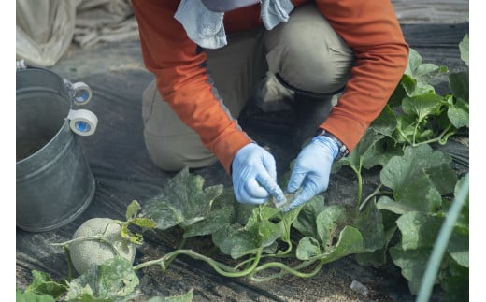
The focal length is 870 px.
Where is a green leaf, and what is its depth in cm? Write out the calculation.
Pixel: (181, 201)
Opposite edges: (144, 216), (221, 185)
Apparent size = sqrt((221 - 144)^2 + (216 - 185)^2) = 83 px
Actual size ≈ 17.1 cm
Distance = focal length * actual size / apparent size = 870 * 17.1 / 83 = 179.2 cm
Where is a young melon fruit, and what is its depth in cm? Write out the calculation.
Pixel: (98, 247)
Opposite edges: (69, 251), (134, 243)
Apparent size = sqrt((134 - 69)^2 + (251 - 243)^2) = 65 px
Actual size ≈ 12.8 cm
Distance = focal length * actual size / apparent size = 870 * 12.8 / 65 = 171.3 cm
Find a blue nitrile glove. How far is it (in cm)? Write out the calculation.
Pixel: (312, 169)
Opposite edges: (286, 210), (329, 137)
Apparent size = sqrt((329 - 286)^2 + (210 - 137)^2) = 85 px
Actual size ≈ 16.5 cm
Distance = focal length * actual size / apparent size = 870 * 16.5 / 85 = 168.9 cm
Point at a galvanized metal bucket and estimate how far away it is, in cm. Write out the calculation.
Pixel: (51, 150)
Opposite edges: (50, 71), (51, 228)
Apparent size = sqrt((51 - 50)^2 + (228 - 71)^2) = 157 px
Actual size ≈ 33.9 cm
Distance = focal length * actual size / apparent size = 870 * 33.9 / 157 = 187.9 cm
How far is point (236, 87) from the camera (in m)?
2.001
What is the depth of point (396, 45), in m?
1.706
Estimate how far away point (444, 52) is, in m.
2.151
